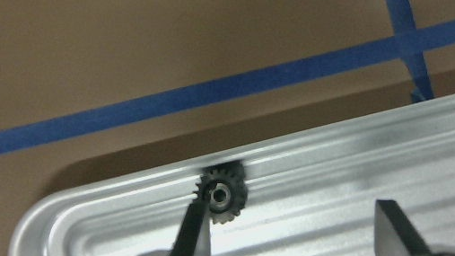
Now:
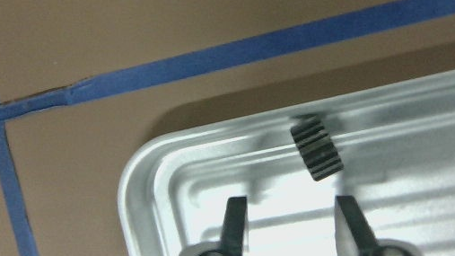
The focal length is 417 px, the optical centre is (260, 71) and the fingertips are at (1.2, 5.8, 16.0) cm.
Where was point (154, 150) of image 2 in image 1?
[50, 207]
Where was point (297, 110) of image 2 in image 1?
[198, 161]
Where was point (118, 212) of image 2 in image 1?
out of view
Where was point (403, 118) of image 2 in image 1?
[302, 163]
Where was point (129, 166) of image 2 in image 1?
[22, 224]
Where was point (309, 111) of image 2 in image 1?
[210, 162]
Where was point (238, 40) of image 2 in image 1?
[135, 99]
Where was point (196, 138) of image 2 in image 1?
[95, 193]
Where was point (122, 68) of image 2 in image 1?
[19, 125]
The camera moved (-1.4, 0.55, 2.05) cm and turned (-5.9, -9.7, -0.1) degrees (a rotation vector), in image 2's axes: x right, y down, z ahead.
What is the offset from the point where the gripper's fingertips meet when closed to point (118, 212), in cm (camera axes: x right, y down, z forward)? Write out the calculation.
Same point in image 1: out of view, so can't triangulate
Depth ≈ 16.7 cm
Right of the camera = (x - centre x) · depth / focal length = (118 - 260) · 16.7 / 417 = -5.7 cm
Down from the camera = (y - centre y) · depth / focal length = (212 - 71) · 16.7 / 417 = 5.6 cm
Offset = (right, down, depth) - fingertips = (-5.7, 5.6, 16.7) - (1.2, 5.8, 16.0) = (-6.9, -0.2, 0.7) cm
Would closing now pinch that exact spot? no
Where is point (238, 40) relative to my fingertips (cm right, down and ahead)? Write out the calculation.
Same point in image 1: (135, 99)
Lens distortion: small
With the camera's turn undone = (135, 99) rotated by (5.9, 9.7, 0.1) degrees = (209, 56)
Disparity in x = 209 - 238 = -29 px
Pixels from centre = 209 - 260 = -51 px
Depth = (focal length · move right - pixels from centre · move ahead) / disparity = (417 · (-1.4) - (-51) · 2.05) / (-29) = (-583.8 - (-104.55)) / (-29) = -479.25 / (-29) = 16.5 cm
Right of the camera = (x - centre x) · depth / focal length = (238 - 260) · 16.5 / 417 = -0.9 cm
Down from the camera = (y - centre y) · depth / focal length = (40 - 71) · 16.5 / 417 = -1.2 cm
Offset = (right, down, depth) - fingertips = (-0.9, -1.2, 16.5) - (1.2, 5.8, 16.0) = (-2.1, -7.0, 0.5) cm
Would closing now pinch that exact spot? no
